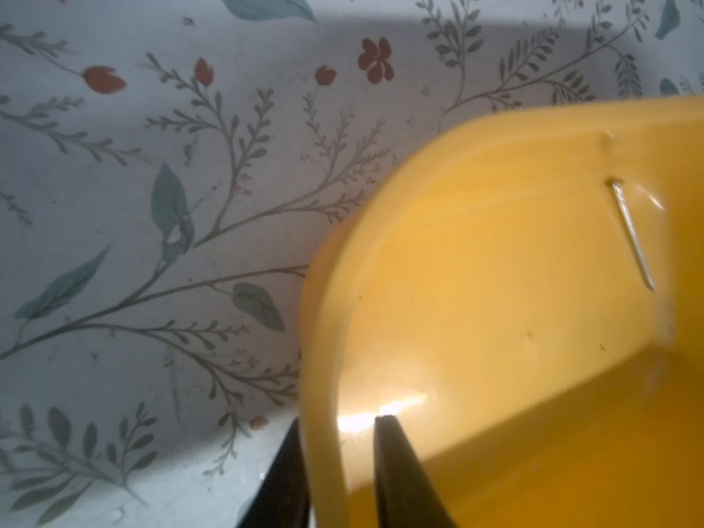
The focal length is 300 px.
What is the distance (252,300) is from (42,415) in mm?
65

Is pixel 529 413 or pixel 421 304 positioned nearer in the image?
pixel 421 304

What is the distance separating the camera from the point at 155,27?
0.288 ft

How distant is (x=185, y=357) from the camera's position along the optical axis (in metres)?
0.096

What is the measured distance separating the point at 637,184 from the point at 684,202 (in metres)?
0.027

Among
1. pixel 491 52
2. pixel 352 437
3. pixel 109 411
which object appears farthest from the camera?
pixel 491 52

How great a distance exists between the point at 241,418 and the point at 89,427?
1.75 inches

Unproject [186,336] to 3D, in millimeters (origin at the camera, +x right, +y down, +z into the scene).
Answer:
(-55, 23, 96)

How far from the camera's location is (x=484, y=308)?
0.135 meters

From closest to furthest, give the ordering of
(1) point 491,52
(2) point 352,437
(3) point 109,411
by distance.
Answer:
(3) point 109,411 < (2) point 352,437 < (1) point 491,52

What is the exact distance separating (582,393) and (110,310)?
0.214 meters

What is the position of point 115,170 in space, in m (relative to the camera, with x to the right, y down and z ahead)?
(-0.071, -0.026, 0.086)

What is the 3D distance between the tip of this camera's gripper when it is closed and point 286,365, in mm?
29

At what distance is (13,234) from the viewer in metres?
0.077

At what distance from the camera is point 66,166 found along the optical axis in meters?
0.081

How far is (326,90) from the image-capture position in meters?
0.110

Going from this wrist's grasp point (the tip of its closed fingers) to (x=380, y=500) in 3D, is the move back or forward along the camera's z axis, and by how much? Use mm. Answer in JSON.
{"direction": "back", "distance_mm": 21}

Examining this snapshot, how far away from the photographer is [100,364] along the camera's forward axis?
87 millimetres

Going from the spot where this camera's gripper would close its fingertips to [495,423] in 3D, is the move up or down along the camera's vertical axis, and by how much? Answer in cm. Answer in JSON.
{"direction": "down", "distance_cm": 1.9}

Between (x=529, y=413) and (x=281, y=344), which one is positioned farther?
(x=529, y=413)

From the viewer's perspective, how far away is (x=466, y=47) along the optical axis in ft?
0.442

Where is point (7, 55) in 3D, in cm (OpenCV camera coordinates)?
(-9.2, -5.2, 7.5)

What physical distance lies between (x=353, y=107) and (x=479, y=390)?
12.6cm

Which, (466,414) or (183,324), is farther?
(466,414)

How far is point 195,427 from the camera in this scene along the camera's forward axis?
9.8cm

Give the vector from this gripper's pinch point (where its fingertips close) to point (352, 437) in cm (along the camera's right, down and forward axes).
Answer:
(0.4, 1.3, 2.0)
